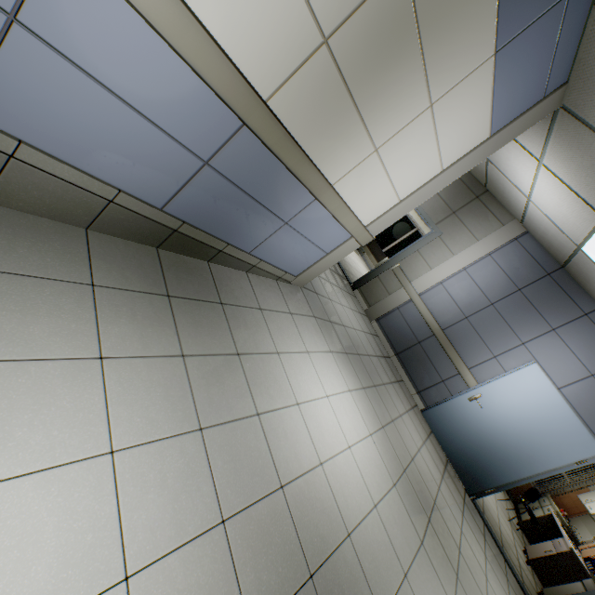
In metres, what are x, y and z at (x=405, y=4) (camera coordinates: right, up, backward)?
(0.61, 1.65, -1.67)

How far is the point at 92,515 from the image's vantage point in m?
1.26

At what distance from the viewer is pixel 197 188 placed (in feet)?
7.06

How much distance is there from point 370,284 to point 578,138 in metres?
4.11

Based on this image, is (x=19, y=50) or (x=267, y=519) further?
(x=267, y=519)

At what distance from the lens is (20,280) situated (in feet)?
5.17

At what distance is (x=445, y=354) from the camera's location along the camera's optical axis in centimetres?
567

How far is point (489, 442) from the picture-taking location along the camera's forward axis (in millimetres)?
4961

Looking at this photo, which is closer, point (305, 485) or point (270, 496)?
point (270, 496)

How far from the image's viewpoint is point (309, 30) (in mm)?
1598

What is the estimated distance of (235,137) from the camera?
6.37 feet

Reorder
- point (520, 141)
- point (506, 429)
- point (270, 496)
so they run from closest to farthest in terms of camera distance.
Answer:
point (270, 496) < point (520, 141) < point (506, 429)

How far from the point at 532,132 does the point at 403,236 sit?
833 cm

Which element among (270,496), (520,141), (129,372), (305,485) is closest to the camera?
(129,372)

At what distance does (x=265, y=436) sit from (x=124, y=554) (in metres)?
1.04

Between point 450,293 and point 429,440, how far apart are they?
2734 mm

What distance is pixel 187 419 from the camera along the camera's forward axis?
1.81 meters

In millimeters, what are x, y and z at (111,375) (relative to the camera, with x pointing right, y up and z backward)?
(-1025, -427, -1636)

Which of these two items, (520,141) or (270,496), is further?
(520,141)

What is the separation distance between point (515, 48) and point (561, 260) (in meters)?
4.05

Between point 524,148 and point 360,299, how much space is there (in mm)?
3802

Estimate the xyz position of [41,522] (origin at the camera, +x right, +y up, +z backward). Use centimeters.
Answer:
(-99, -87, -115)

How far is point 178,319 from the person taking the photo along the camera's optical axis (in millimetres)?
2203
